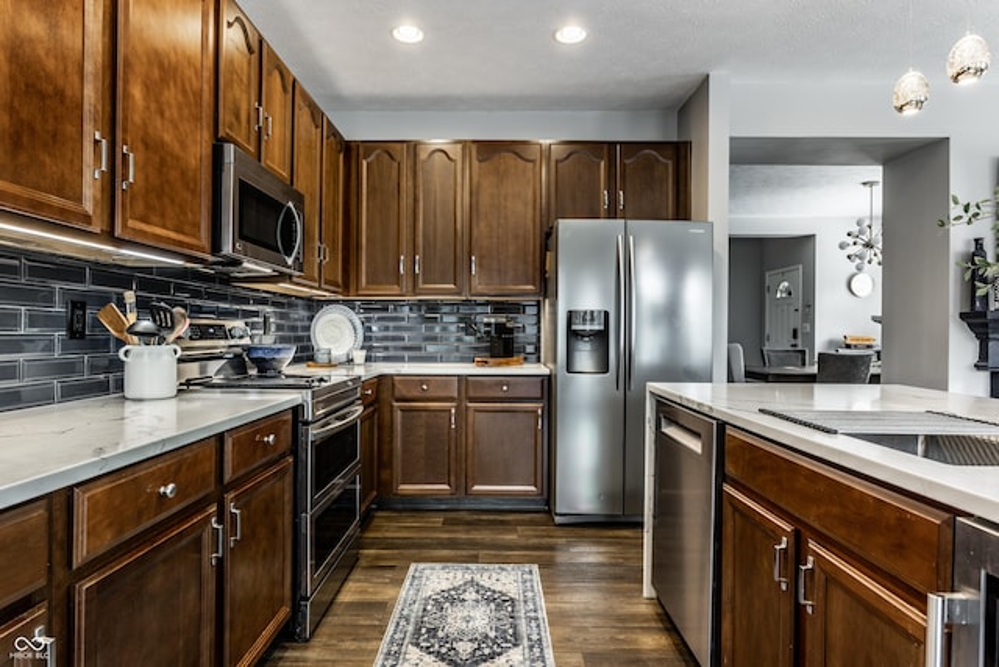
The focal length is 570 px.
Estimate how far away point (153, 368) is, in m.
1.799
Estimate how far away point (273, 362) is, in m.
2.648
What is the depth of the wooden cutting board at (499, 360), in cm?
372.1
